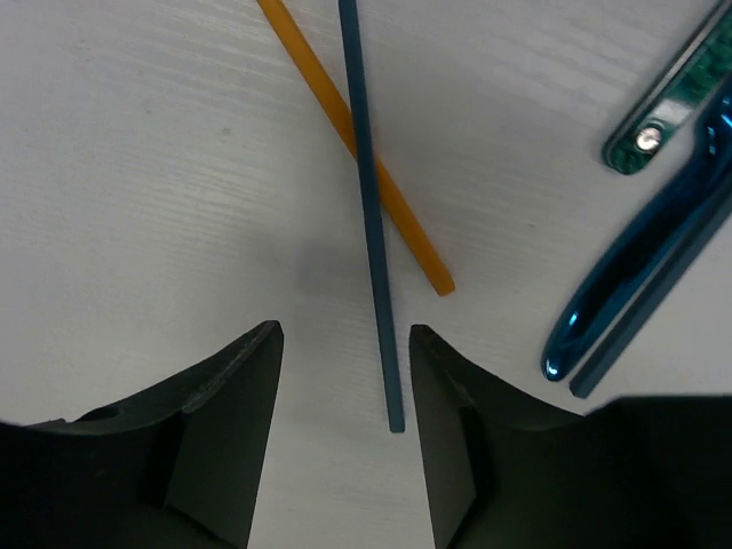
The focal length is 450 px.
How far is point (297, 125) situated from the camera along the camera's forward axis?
0.132 meters

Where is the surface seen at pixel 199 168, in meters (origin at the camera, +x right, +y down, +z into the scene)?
(-0.050, -0.035, 0.139)

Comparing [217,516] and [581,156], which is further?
[581,156]

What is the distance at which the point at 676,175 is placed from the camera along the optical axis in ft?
0.453

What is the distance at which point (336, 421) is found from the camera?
19.7 centimetres

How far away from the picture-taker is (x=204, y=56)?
122 mm

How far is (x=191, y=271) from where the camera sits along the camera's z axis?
6.21 inches

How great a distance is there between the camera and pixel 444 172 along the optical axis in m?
0.139

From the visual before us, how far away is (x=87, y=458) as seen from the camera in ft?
0.155

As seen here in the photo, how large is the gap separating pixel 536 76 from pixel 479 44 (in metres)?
0.019

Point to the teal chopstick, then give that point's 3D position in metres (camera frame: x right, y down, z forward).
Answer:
[373,229], at (0.004, -0.017, 0.146)

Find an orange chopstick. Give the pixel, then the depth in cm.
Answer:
(406, 225), 14.6 cm

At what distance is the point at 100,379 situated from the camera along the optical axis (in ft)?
0.607

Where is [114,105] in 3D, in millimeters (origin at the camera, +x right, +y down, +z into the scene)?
(-72, -51, 129)

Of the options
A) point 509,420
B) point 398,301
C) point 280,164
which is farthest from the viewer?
point 398,301

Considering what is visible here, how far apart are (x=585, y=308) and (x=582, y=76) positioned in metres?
0.080

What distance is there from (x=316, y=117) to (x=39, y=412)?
0.179 meters

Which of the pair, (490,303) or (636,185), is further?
(490,303)

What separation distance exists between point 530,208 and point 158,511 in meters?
0.130
